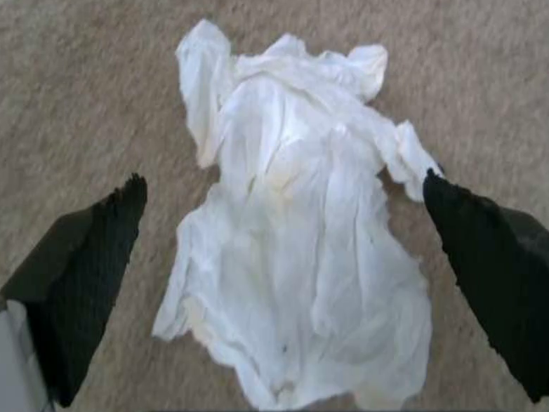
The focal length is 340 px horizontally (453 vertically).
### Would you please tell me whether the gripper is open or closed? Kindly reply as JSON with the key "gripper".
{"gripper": "open"}

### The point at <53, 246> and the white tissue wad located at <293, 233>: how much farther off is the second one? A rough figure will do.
About 34 millimeters.

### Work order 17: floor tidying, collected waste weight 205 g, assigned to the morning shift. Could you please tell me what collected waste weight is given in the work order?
The work order gives a collected waste weight of 205 g.

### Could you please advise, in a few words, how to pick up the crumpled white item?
Pinch it gently to avoid tearing.

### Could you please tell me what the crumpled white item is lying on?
The crumpled white item is lying on a beige-brown carpet.

